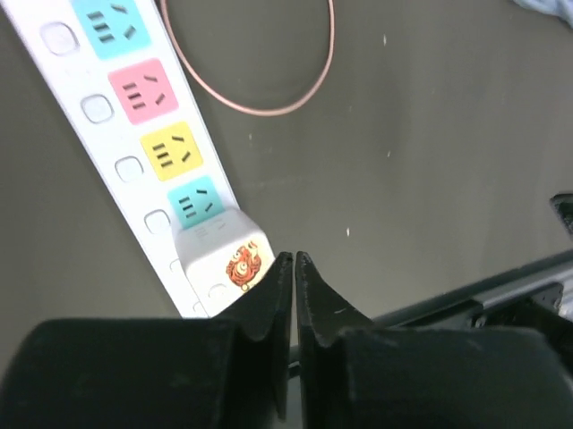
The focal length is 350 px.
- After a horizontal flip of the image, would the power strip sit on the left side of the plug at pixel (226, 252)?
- No.
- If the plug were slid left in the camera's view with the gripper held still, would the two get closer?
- No.
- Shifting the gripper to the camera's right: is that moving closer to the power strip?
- No.
